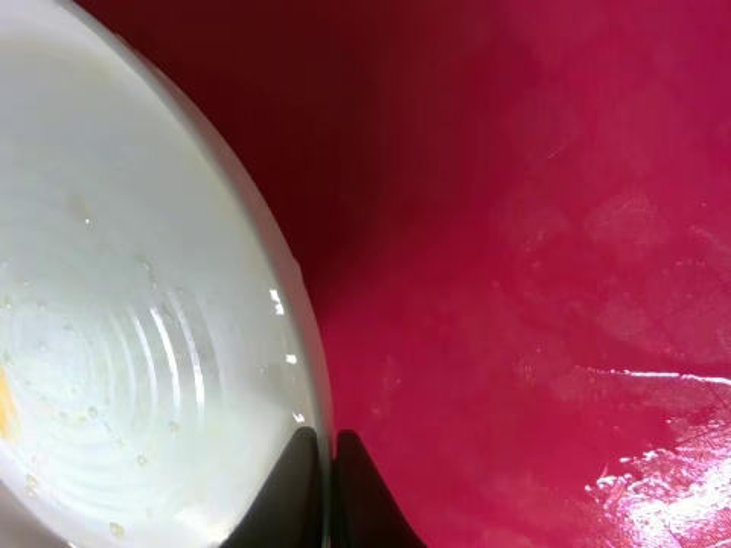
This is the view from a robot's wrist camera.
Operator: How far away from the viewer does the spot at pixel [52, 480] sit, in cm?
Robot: 13.9 centimeters
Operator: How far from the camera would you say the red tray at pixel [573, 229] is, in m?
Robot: 0.099 meters
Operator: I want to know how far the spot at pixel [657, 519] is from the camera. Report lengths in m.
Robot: 0.113 meters
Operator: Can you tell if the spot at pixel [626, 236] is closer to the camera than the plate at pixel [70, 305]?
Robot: yep
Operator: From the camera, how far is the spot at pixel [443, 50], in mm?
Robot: 96 millimeters
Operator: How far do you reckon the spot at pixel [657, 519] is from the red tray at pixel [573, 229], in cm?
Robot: 6.8 centimeters
